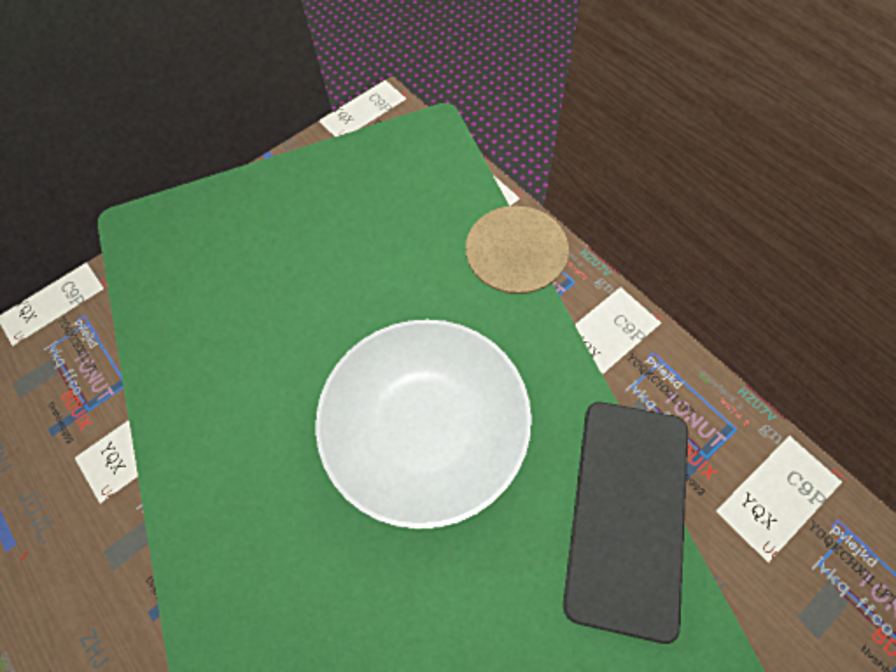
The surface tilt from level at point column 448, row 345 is 44°.
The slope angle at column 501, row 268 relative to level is 0°.
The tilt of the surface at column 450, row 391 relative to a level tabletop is 1°.
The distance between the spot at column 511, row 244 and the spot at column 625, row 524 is 241 mm.
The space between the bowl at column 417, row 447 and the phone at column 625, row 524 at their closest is 46 mm.
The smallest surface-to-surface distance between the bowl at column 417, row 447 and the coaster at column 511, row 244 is 61 mm.
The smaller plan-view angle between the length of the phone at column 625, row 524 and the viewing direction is 16°.
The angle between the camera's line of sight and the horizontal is 65°.
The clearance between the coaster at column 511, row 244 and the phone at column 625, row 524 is 106 mm.
